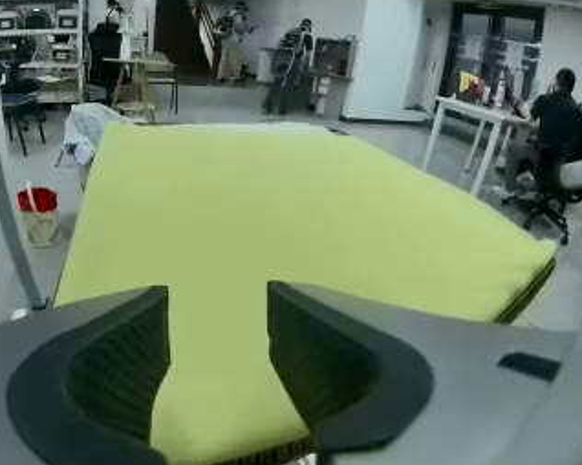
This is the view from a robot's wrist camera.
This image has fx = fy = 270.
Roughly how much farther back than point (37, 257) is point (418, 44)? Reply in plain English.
Just about 127.9 inches.
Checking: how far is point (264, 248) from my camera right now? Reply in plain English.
Looks like 11.7 inches.
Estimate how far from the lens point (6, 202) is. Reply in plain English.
Point (6, 202) sits about 18.1 inches away.
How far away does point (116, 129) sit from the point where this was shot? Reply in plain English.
18.0 inches or so.
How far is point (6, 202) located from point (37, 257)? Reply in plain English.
My estimate is 20.7 inches.
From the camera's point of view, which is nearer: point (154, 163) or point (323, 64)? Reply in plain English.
Point (154, 163) is closer to the camera.
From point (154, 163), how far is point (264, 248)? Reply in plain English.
I get 9.2 inches.
